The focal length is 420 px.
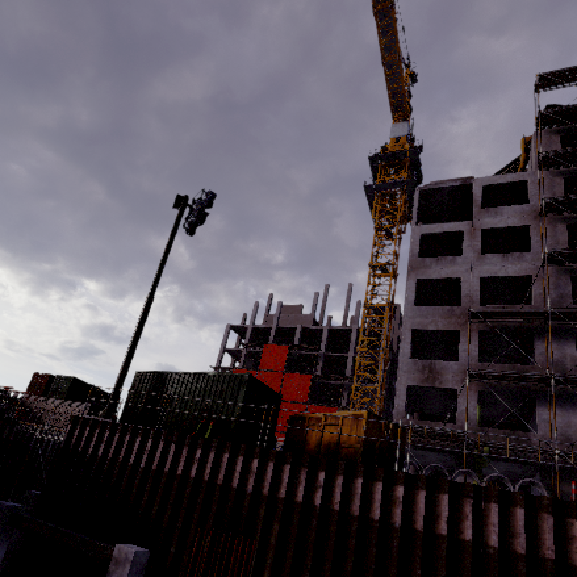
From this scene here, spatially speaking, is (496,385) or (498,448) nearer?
(498,448)

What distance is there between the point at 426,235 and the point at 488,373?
1302cm

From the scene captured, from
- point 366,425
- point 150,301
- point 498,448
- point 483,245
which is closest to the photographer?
point 366,425

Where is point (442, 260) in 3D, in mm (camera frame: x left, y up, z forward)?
(-10736, 1748, 31508)

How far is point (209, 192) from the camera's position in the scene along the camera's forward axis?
65.6 ft

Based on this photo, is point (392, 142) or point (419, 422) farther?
point (392, 142)

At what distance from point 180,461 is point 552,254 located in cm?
2560

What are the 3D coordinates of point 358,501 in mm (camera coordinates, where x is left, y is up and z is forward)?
(-1737, -5428, 10386)

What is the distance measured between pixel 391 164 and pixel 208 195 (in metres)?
41.1

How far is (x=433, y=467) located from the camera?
2057cm

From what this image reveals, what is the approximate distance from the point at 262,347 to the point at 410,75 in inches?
1660

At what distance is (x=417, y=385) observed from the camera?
27.3 m

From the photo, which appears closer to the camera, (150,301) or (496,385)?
(150,301)

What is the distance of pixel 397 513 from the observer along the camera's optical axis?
998 centimetres

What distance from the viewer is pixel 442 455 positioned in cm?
2744

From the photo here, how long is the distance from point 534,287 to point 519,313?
9.50 ft

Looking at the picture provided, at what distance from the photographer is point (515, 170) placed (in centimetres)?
3827

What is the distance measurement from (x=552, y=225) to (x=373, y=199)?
968 inches

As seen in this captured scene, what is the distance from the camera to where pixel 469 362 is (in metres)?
27.0

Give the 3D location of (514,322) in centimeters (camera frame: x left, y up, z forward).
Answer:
(-1369, -228, 2724)

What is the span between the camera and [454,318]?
94.8 feet

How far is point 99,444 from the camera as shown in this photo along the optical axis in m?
14.1

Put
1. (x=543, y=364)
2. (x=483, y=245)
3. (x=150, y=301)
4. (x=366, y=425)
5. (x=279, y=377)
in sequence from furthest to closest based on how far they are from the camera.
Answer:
(x=279, y=377)
(x=483, y=245)
(x=543, y=364)
(x=150, y=301)
(x=366, y=425)
